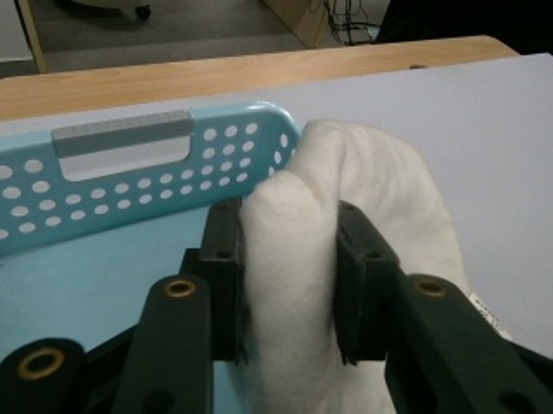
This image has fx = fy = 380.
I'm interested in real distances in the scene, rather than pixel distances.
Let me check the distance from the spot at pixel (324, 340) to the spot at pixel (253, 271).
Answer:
about 0.024 m
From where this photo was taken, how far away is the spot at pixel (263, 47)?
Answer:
about 1.679 m
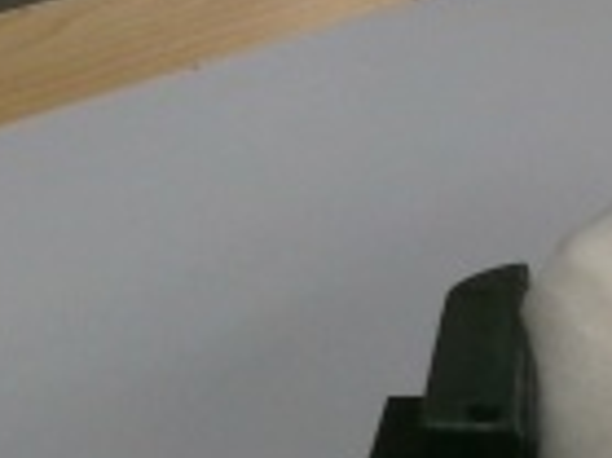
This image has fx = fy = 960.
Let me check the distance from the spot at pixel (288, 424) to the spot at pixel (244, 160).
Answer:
about 0.113 m
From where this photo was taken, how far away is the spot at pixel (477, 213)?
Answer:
about 0.344 m
